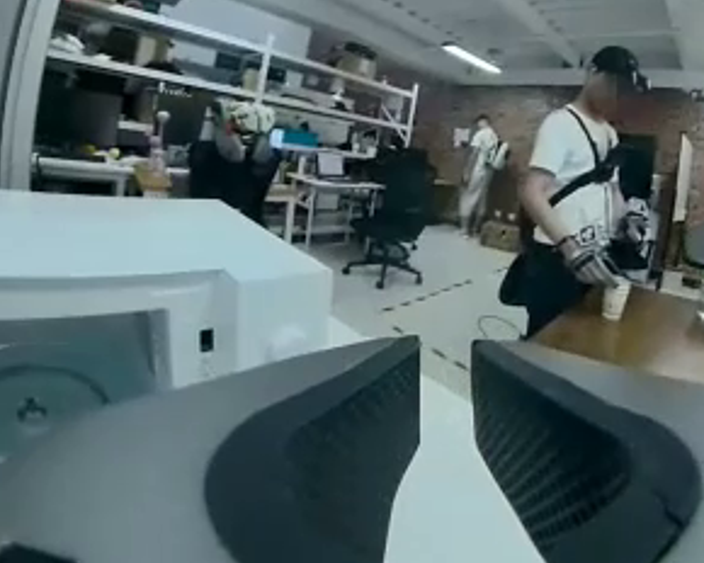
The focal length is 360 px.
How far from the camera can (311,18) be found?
3495mm

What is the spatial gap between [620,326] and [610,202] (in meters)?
0.538

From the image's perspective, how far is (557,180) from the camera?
3.767 ft

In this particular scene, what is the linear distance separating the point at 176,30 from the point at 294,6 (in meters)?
1.465

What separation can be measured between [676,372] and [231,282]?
0.910 metres

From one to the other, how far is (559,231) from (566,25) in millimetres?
3571

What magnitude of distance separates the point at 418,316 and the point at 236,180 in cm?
153.1

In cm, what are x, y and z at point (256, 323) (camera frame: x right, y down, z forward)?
(-8.0, 3.7, 32.9)

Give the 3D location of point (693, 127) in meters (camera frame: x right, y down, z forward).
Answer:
(3.879, -1.517, 2.778)

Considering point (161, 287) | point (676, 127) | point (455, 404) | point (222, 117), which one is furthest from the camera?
point (676, 127)

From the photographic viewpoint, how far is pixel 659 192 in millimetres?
3094

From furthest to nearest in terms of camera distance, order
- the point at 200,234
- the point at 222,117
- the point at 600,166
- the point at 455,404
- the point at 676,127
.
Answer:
the point at 676,127 → the point at 222,117 → the point at 600,166 → the point at 455,404 → the point at 200,234

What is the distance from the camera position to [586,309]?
39.33 inches

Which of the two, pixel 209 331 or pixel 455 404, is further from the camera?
pixel 455 404

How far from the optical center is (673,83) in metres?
2.761

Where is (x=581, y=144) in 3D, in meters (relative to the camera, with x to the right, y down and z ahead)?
(0.833, -0.467, 1.101)

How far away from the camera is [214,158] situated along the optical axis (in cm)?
187.7

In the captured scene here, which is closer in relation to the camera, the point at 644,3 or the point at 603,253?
the point at 603,253

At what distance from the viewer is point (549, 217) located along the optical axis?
1.070 meters

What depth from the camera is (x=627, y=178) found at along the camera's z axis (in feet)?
9.727

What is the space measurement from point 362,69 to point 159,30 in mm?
2074

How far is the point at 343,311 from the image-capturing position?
266.9 cm
